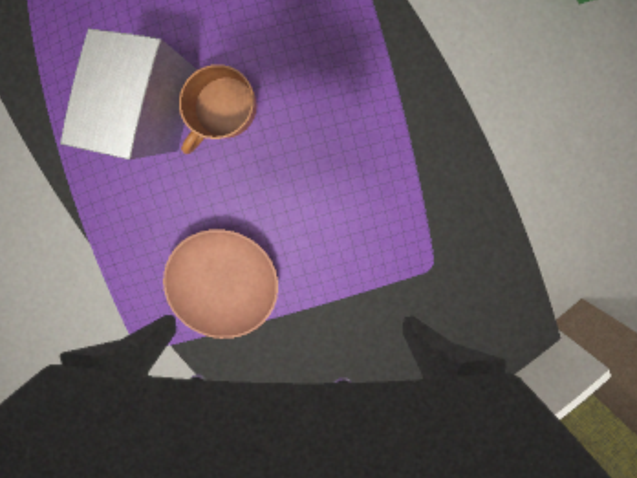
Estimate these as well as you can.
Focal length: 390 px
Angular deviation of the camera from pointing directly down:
16°
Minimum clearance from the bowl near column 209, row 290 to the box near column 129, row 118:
96 mm
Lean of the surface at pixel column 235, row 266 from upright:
89°
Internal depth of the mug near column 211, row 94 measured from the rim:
74 mm
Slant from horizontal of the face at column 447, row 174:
0°
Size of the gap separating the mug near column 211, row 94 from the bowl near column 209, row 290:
89 mm
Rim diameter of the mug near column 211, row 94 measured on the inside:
71 mm
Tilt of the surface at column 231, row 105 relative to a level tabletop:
0°
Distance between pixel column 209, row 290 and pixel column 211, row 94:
242 mm
